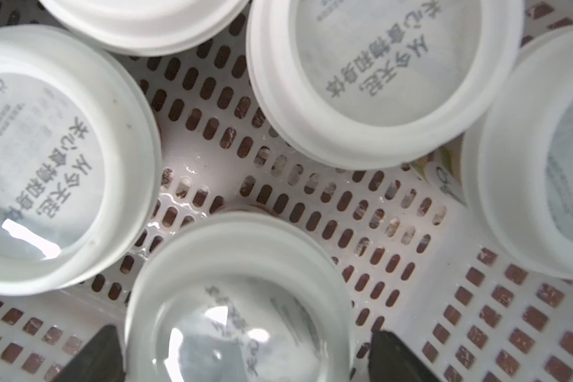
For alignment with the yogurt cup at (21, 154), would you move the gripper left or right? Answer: Hmm, left.
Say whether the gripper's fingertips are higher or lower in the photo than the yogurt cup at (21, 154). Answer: In the photo, the gripper's fingertips appear lower than the yogurt cup at (21, 154).
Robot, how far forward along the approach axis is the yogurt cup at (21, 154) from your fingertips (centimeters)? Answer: Still 2.6 centimeters.
